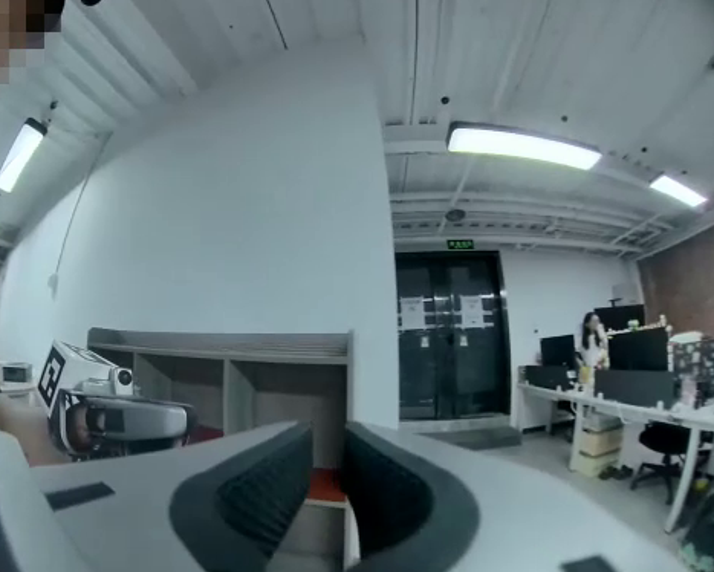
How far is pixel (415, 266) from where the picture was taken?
3.4 m.

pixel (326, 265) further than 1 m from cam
No.

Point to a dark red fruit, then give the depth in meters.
I can't answer that: there isn't a dark red fruit in the photo.

